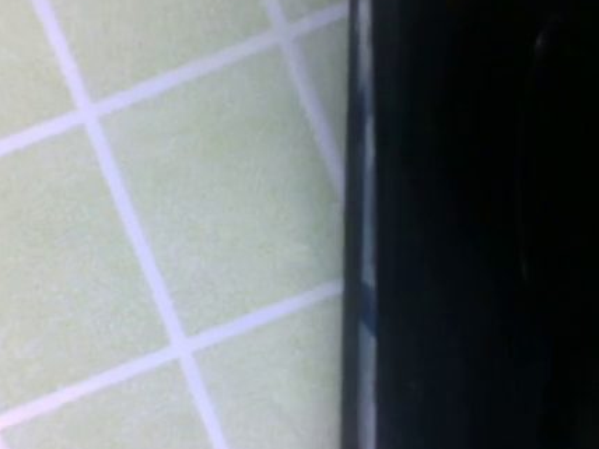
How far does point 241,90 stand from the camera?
0.179 meters

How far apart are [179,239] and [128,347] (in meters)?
0.025

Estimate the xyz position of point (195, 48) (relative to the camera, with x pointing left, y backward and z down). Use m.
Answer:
(0.022, -0.180, -0.037)

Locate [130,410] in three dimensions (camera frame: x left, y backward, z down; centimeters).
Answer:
(3.6, -18.0, 4.0)

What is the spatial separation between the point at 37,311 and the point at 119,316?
0.017 metres

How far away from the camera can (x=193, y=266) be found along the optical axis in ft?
0.590

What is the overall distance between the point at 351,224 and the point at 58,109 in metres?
0.066

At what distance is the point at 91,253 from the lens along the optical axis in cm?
18.0

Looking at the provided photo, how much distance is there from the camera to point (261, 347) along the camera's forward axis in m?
0.180

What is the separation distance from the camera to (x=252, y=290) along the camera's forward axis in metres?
0.180

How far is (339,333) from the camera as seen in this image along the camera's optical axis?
0.589 ft

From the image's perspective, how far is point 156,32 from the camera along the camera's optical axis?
0.181 metres

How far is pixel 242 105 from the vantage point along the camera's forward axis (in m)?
0.179

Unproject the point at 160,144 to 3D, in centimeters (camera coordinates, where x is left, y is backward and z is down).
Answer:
(2.9, -18.0, -1.7)

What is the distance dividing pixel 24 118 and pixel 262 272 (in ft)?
0.195

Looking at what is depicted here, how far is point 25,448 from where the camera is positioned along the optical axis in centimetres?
18.1

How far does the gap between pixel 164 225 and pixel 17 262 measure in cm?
3.2
